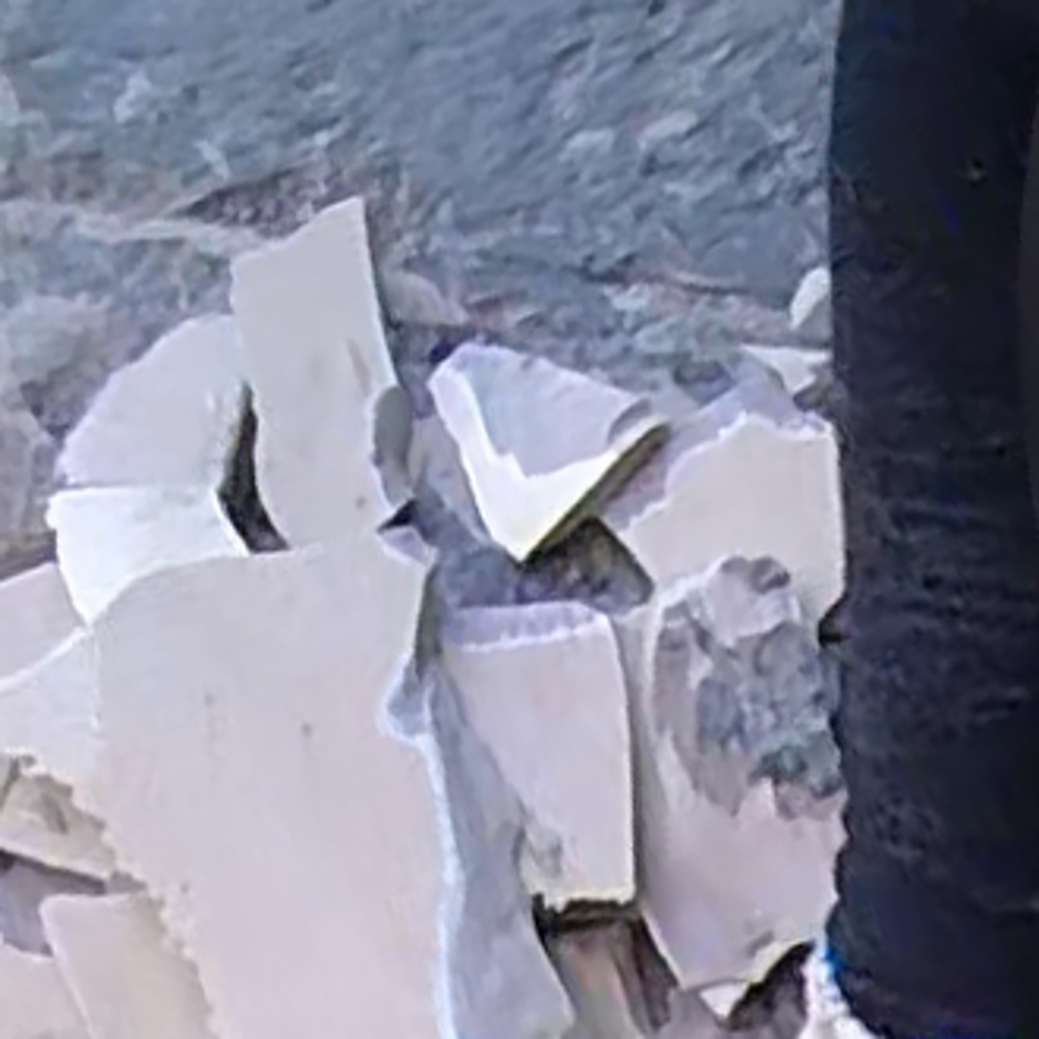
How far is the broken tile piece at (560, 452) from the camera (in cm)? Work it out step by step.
Edge pixels: (451, 352), (600, 502)
Physical size ~ 7.2 cm
Size in the image = sqrt((600 - 451)**2 + (502 - 352)**2) = 211 px
Focal length ~ 1940 px
Distance = focal length * physical size / size in the image = 1940 * 7.2 / 211 = 66.2 cm
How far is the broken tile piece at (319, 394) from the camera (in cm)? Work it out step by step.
Edge pixels: (315, 214), (361, 534)
Physical size ~ 11.2 cm
Size in the image = sqrt((361 - 315)**2 + (534 - 214)**2) = 323 px
Distance = focal length * physical size / size in the image = 1940 * 11.2 / 323 = 67.3 cm
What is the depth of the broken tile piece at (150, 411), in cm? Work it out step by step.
Edge pixels: (64, 440), (239, 439)
Physical size ~ 6.0 cm
Size in the image = sqrt((239 - 64)**2 + (440 - 439)**2) = 175 px
Distance = focal length * physical size / size in the image = 1940 * 6.0 / 175 = 66.5 cm
